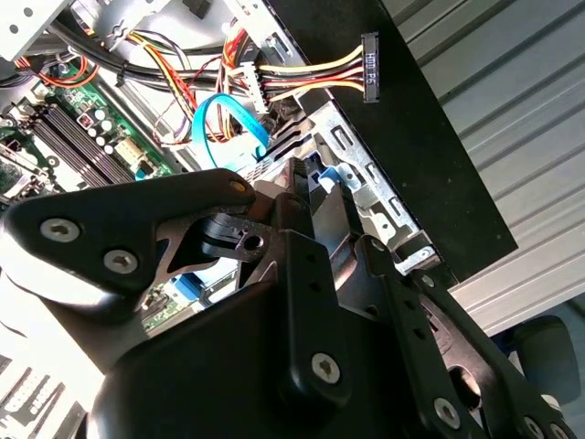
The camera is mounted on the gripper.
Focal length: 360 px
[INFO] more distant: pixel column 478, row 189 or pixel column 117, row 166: pixel column 117, row 166
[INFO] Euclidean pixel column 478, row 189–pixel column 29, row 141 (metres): 0.35
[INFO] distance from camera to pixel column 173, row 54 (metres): 0.28
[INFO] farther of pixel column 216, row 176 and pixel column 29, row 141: pixel column 29, row 141
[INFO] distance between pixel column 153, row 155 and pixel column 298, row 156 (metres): 0.18
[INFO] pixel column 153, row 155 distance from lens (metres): 0.32
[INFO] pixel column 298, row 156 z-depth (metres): 0.20
